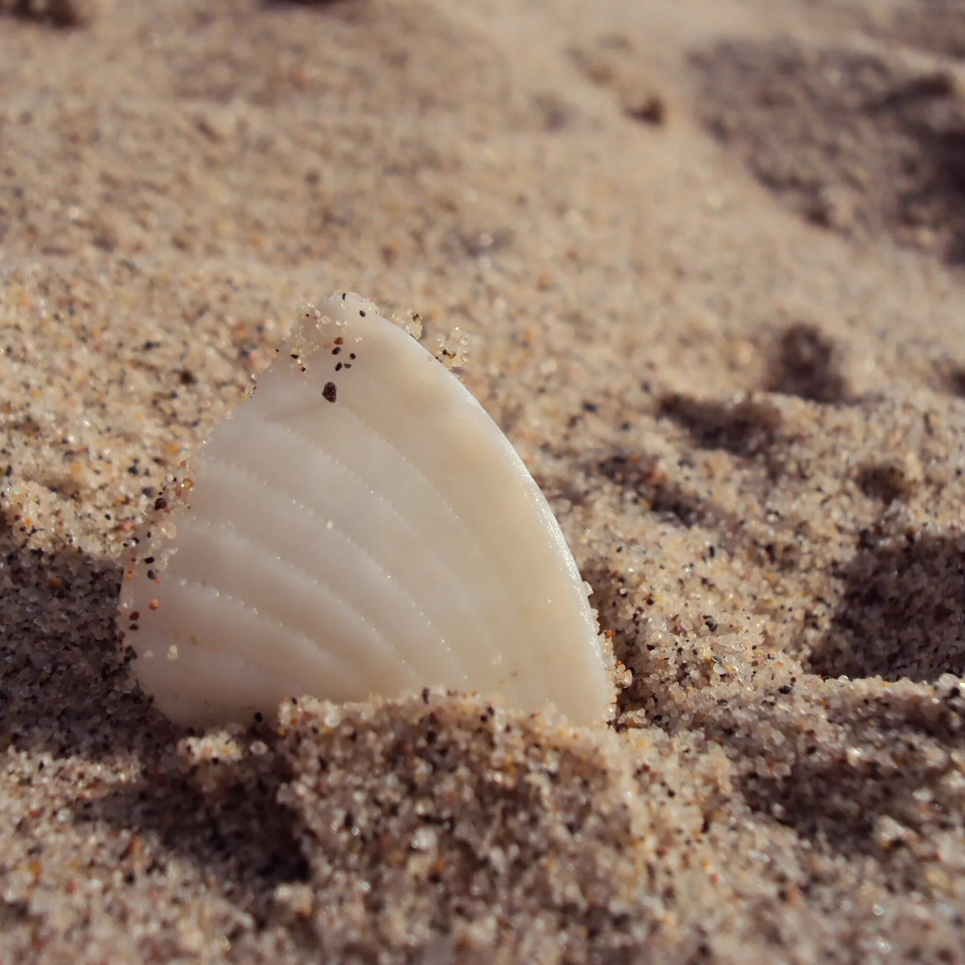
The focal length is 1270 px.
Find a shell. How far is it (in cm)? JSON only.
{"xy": [360, 546], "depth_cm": 6.8}
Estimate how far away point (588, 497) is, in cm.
9.0
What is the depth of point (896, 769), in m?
0.066
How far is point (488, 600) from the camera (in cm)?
6.8
